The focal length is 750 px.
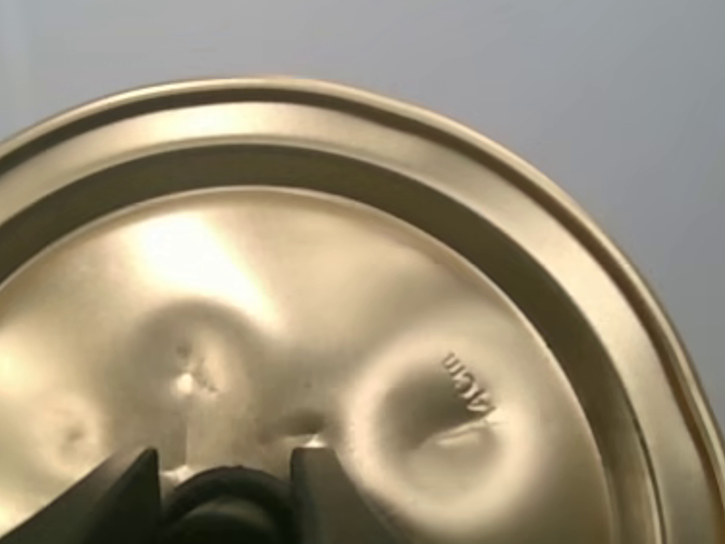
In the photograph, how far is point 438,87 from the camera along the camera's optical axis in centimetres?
40.4

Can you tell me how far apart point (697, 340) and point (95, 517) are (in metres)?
0.43

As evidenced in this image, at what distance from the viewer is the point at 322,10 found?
0.39 meters

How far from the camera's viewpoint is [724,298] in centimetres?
45.5

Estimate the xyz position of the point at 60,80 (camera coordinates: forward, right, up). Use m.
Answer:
(0.366, -0.151, 0.096)

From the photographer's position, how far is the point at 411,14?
40.1 cm

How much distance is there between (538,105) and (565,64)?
0.03m

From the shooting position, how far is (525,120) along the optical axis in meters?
0.42

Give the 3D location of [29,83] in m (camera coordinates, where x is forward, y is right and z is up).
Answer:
(0.363, -0.166, 0.094)

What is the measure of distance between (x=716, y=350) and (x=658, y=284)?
2.24 inches

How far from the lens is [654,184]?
43.8 cm

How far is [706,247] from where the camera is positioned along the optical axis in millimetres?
450

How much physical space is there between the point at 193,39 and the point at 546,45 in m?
0.19

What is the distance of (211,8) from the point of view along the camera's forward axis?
38.3 cm
